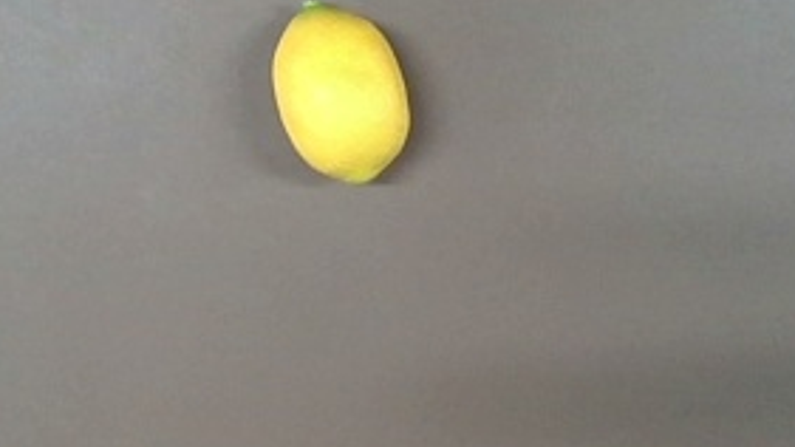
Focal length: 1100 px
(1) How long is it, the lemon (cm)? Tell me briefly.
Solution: A ruler laid along the lemon would read about 9.2 cm.
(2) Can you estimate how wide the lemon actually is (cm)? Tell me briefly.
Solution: A grasp on the lemon requires a jaw opening of about 6.1 cm.
